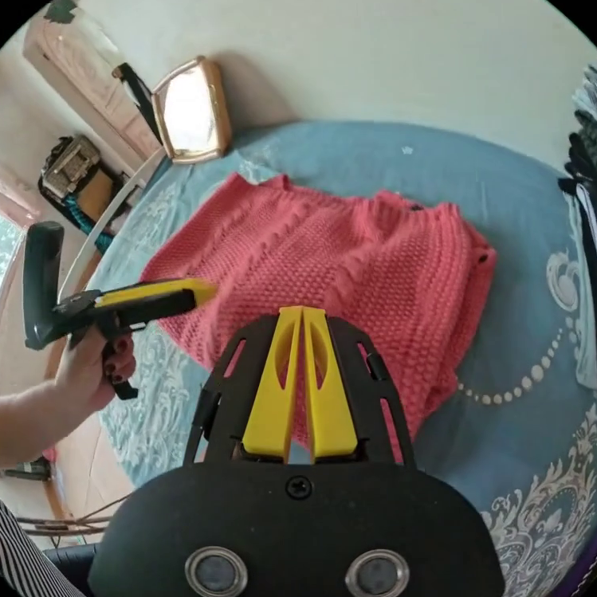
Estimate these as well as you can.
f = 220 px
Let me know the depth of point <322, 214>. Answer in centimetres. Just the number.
32.7
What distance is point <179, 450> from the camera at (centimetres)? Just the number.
28.1
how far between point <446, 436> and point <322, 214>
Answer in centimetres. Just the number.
33.9
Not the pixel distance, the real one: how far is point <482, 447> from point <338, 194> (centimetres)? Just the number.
43.4
